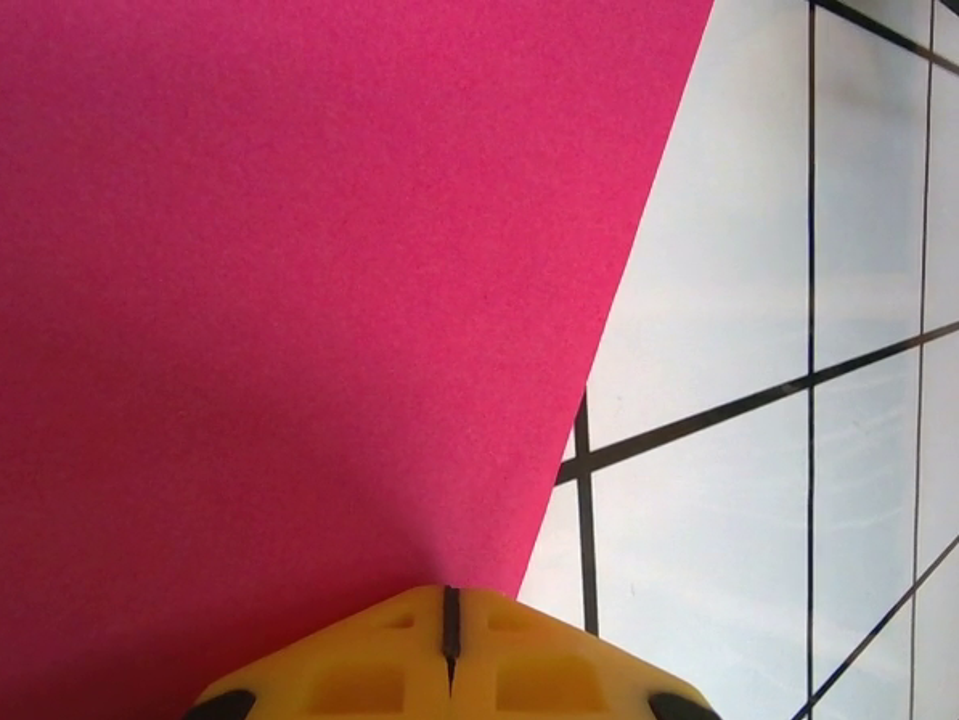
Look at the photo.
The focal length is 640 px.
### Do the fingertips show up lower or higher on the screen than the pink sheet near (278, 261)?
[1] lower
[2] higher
[1]

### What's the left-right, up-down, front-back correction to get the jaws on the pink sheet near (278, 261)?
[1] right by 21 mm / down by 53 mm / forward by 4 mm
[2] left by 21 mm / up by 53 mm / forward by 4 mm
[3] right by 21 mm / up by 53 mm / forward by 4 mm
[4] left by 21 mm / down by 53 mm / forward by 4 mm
[2]

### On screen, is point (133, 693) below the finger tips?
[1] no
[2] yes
[2]

